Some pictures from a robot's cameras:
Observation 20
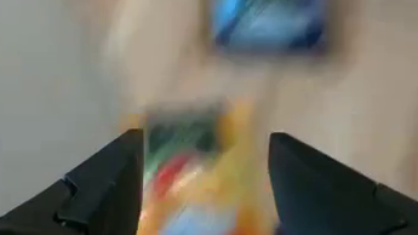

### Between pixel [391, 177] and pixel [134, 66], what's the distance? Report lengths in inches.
5.6 inches

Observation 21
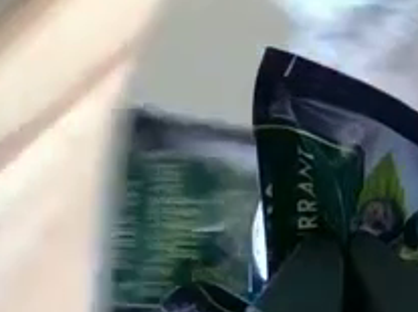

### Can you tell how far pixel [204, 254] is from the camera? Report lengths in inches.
5.9 inches

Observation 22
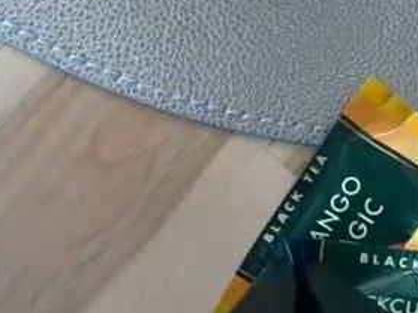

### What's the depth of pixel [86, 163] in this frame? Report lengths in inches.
4.3 inches

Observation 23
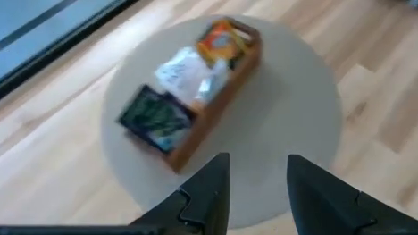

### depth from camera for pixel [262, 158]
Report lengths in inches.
16.4 inches

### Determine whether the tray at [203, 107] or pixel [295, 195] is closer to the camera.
Pixel [295, 195]

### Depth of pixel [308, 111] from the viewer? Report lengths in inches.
17.3 inches

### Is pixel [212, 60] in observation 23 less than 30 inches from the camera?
Yes

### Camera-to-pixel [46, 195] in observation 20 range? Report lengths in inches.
2.6 inches

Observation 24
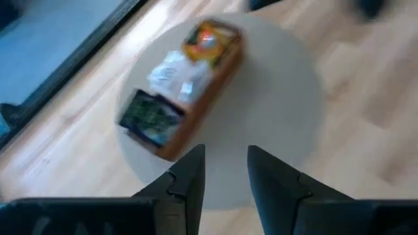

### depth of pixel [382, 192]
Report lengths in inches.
11.1 inches

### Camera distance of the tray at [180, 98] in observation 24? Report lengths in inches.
13.3 inches

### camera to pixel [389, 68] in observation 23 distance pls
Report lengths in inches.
17.9 inches

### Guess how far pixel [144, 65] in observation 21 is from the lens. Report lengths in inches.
11.8 inches

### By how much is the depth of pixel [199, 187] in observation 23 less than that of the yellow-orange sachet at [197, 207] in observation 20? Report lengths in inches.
4.5 inches

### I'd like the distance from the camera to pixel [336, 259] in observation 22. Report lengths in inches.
3.9 inches

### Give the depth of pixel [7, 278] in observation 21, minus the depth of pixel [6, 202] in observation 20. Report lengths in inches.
4.1 inches

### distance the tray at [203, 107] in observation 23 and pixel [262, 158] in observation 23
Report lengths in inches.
4.4 inches

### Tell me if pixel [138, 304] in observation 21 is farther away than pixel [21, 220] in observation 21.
No

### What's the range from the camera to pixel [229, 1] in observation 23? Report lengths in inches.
22.5 inches

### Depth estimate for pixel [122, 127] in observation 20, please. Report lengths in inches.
7.9 inches

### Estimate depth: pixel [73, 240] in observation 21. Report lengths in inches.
11.1 inches

